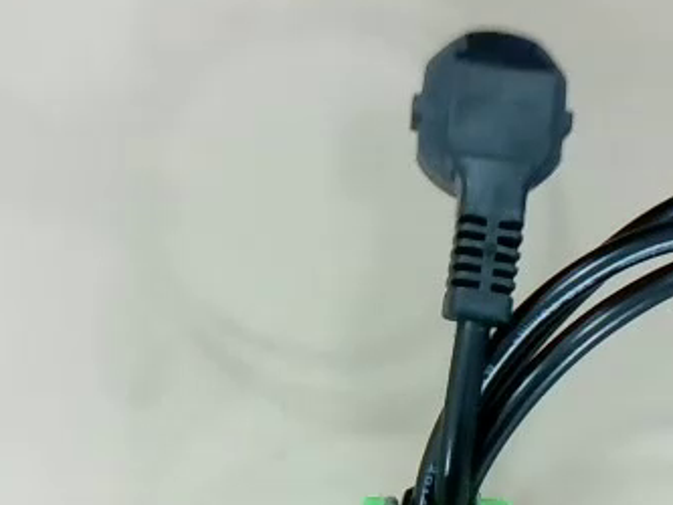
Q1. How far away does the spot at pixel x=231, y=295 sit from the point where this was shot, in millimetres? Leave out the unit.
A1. 283

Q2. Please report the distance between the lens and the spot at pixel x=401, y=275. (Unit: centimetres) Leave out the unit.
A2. 28

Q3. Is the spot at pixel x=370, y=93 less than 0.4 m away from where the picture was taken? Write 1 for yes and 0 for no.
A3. 1

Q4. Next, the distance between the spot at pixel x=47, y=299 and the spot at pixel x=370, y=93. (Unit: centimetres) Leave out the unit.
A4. 15

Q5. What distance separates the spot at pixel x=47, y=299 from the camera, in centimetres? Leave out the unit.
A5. 29

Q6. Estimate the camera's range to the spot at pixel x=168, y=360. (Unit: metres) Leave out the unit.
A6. 0.29

